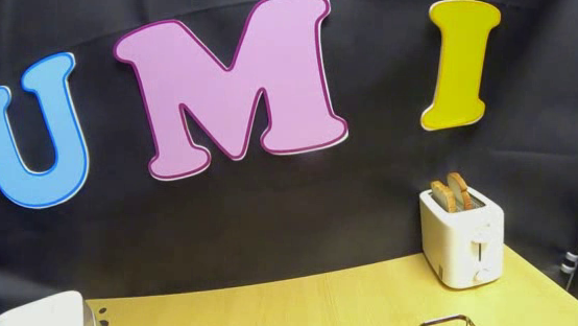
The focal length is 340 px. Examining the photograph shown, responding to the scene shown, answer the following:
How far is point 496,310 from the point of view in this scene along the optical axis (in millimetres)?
428

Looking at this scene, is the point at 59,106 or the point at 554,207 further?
the point at 554,207

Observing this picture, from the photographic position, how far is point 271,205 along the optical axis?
61.7cm

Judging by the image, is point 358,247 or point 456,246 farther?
point 358,247

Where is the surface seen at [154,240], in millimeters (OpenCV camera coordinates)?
(-276, 171, 626)

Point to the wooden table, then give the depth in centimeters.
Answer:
(366, 303), 56.0 centimeters

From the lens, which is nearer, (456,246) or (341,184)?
(456,246)

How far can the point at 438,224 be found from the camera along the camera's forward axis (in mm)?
543

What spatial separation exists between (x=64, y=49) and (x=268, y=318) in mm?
683

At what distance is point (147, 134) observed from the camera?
1.762 ft

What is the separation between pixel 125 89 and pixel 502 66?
0.705m

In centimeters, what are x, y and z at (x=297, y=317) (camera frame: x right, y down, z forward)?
(1.1, 32.3, 56.3)

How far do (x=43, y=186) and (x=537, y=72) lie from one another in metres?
1.050

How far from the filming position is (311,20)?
0.487 metres

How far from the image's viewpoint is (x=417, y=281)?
589 mm

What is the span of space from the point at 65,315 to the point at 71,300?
41 mm

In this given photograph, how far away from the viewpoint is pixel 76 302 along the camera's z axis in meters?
0.372

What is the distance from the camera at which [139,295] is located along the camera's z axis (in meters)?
0.690

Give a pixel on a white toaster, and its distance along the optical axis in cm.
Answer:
(463, 234), 49.4 cm
